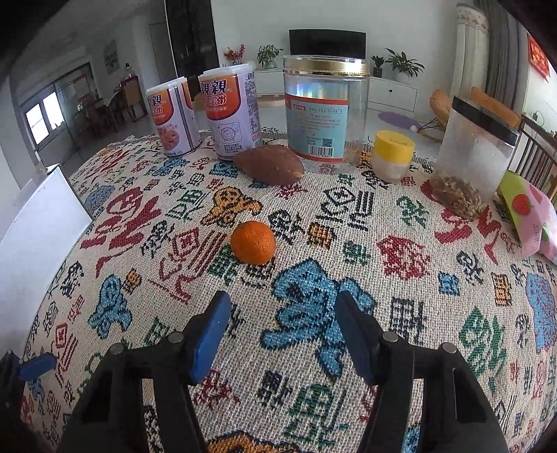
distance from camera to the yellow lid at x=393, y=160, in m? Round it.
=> around 0.19 m
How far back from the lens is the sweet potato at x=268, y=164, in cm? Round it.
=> around 19 cm
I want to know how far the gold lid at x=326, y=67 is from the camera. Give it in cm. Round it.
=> around 14 cm
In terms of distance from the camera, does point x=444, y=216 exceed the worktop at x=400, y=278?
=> yes
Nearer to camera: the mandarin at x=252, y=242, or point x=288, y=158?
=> the mandarin at x=252, y=242
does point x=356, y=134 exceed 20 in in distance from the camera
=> no
